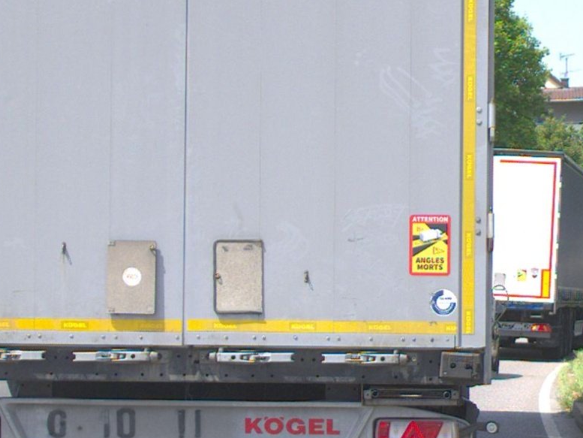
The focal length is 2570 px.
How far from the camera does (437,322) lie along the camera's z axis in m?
10.5

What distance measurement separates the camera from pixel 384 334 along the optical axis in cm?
1048

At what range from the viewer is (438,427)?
1064 cm

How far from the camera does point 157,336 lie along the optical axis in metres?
10.6

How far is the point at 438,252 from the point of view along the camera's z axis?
1052cm

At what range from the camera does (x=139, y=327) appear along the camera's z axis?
10.6 m
